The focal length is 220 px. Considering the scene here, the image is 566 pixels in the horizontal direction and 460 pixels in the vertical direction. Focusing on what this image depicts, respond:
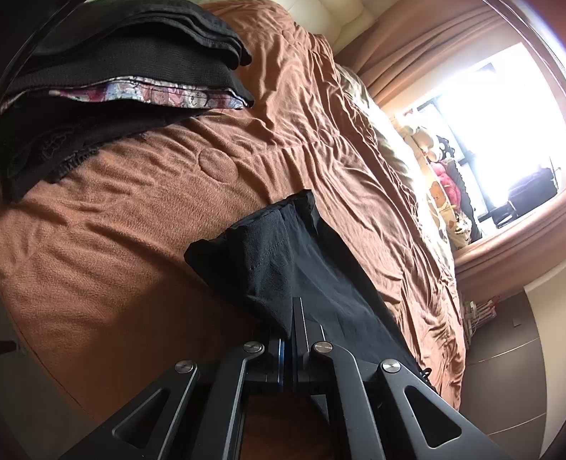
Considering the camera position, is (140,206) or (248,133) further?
(248,133)

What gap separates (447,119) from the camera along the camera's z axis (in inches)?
60.95

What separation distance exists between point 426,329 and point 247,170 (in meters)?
0.591

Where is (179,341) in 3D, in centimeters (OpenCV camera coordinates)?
(-7.6, 8.0, 13.1)

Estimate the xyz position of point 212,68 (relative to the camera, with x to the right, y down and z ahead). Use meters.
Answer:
(-0.073, -0.169, 0.172)

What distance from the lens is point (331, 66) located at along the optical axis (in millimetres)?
598

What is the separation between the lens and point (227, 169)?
25.5 centimetres

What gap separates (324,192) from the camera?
0.394 metres

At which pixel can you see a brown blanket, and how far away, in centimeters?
(140, 220), 15.6 centimeters

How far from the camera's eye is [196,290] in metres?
0.161

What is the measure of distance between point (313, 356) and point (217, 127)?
306 millimetres

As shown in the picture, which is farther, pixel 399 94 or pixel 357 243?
pixel 399 94

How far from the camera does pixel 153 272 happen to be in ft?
0.474

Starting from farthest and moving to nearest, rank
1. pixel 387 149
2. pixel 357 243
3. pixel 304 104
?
pixel 387 149
pixel 304 104
pixel 357 243

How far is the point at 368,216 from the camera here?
485 millimetres

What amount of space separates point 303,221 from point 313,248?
0.035 m

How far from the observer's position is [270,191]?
0.931 feet

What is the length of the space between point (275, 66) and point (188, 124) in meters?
0.294
